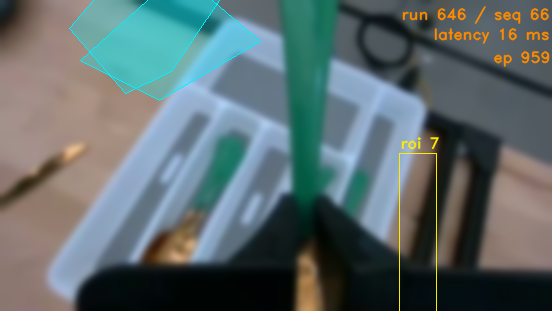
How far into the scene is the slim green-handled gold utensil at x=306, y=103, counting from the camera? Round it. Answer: 0.10 metres.
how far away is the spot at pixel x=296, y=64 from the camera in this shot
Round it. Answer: 0.09 metres.
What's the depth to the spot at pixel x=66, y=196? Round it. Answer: 0.35 metres.
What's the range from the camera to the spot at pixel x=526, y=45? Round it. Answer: 1.62 metres.
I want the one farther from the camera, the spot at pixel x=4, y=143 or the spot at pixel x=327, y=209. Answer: The spot at pixel x=4, y=143.
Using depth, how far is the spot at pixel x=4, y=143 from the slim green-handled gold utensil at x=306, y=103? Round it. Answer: 0.45 metres.
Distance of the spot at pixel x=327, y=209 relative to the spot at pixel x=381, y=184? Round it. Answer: 0.28 metres.
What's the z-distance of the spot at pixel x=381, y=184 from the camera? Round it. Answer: 0.35 metres.
